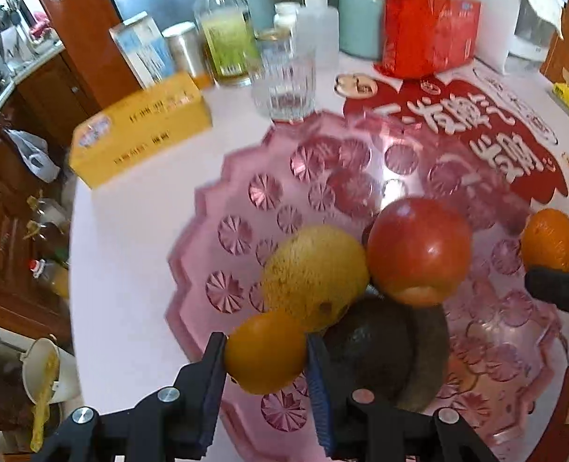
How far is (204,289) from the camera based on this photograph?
0.173 m

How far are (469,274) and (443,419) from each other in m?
0.178

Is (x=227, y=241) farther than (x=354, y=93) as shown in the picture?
No

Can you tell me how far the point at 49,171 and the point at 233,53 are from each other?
135.3cm

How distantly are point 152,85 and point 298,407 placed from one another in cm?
41.6

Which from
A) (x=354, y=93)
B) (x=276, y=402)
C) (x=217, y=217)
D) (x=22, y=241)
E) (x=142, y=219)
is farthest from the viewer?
(x=22, y=241)

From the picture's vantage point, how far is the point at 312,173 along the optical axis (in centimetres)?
23.8

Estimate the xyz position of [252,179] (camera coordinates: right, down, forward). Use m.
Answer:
(-0.024, -0.039, 0.218)

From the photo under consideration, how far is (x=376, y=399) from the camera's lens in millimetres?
71

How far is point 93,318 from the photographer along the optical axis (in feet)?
0.729

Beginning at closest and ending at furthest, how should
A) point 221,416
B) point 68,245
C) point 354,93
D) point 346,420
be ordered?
point 346,420 < point 221,416 < point 354,93 < point 68,245

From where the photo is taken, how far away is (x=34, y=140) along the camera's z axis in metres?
1.071

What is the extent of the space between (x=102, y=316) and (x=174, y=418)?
214 millimetres

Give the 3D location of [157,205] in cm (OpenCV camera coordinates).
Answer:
(-13.3, -3.0, 28.3)

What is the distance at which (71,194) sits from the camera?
4.358ft

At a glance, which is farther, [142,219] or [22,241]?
[22,241]

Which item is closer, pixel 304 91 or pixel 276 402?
pixel 276 402

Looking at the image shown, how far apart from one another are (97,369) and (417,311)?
26.7 centimetres

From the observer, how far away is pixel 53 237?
3.147ft

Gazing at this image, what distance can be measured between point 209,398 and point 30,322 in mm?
1107

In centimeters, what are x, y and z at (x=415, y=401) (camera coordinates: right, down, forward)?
(8.1, 9.7, 13.6)

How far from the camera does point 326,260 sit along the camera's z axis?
154 millimetres

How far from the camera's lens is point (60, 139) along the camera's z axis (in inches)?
55.62
